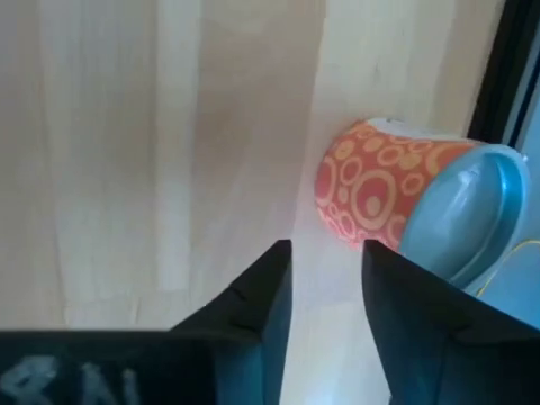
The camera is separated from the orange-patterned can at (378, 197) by 126mm.
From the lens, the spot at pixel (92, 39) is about 109mm away.
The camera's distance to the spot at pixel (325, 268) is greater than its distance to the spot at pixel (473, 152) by 68mm.
